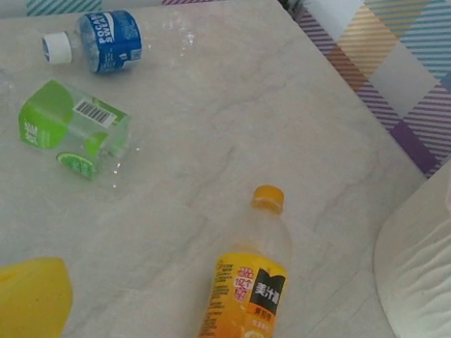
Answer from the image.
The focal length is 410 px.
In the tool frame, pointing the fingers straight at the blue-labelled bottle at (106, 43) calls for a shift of 17cm to the left and 3cm down.
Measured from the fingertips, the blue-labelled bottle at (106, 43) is 38cm away.
